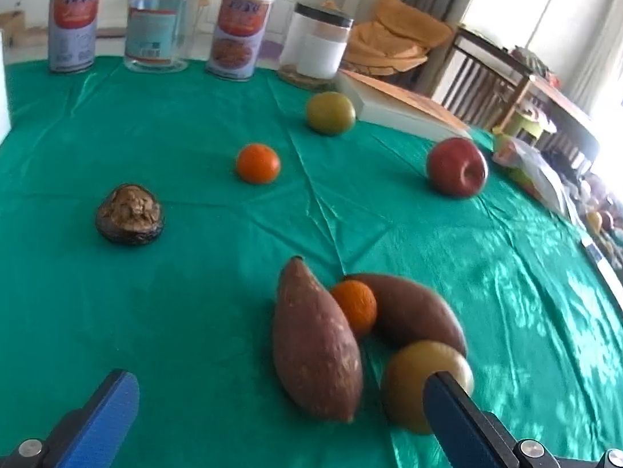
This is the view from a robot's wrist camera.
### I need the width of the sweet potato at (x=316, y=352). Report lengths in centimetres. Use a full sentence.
To fit around the sweet potato at (x=316, y=352), the fingers should spread 3.8 cm.

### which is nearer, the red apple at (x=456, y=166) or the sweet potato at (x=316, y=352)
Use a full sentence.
In the depth comparison of the red apple at (x=456, y=166) and the sweet potato at (x=316, y=352), the closer one is the sweet potato.

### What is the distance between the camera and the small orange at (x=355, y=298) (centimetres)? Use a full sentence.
The distance from the camera to the small orange at (x=355, y=298) is 18.5 cm.

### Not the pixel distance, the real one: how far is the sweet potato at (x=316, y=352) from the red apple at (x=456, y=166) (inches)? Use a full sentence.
As the crow flies, the sweet potato at (x=316, y=352) to the red apple at (x=456, y=166) is 10.8 in.

